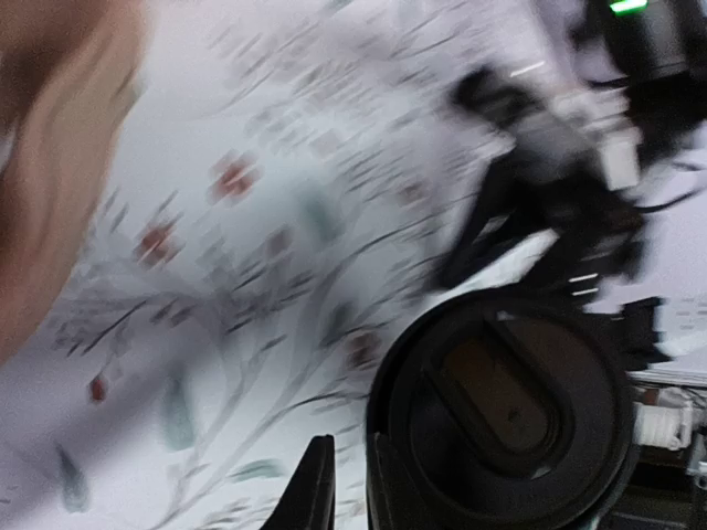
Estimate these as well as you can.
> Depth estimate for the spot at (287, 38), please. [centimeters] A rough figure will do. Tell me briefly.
15 cm or so.
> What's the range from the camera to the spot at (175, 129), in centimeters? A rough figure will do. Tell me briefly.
Roughly 12 cm from the viewpoint.
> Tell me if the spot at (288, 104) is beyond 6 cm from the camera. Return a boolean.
true
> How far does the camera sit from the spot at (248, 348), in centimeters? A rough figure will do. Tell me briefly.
About 14 cm from the camera.
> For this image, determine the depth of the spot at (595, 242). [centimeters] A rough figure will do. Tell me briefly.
14 cm, roughly.
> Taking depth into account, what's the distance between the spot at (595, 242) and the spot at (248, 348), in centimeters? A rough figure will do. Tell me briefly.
Best guess: 15 cm.
